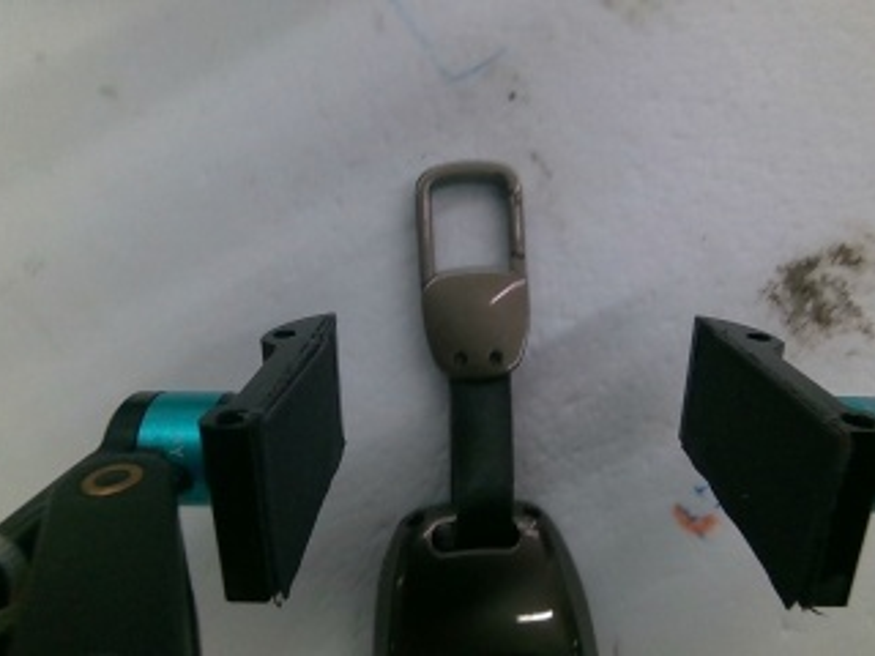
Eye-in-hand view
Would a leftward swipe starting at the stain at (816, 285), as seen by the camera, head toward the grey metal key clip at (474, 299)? Yes.
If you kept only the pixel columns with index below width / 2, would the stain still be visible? No.
